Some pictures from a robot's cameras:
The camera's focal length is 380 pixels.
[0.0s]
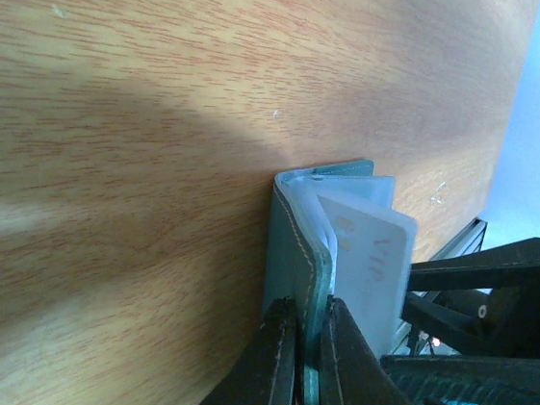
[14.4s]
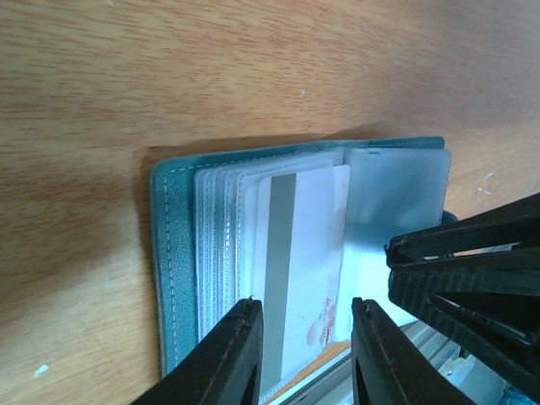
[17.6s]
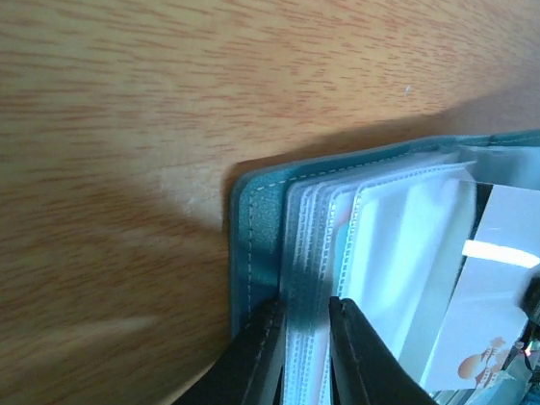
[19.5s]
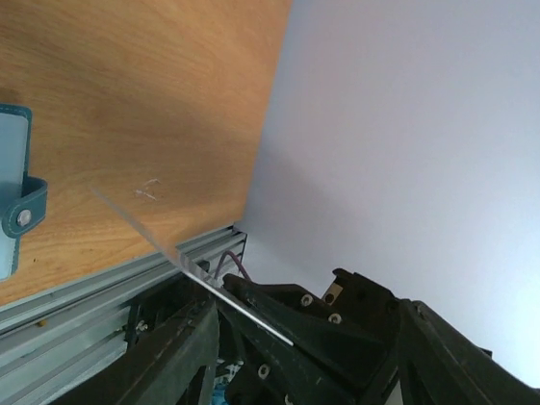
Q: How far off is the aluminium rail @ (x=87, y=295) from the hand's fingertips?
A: approx 13.3 in
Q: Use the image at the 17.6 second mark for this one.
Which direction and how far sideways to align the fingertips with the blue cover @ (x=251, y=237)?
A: Roughly 0.5 in left.
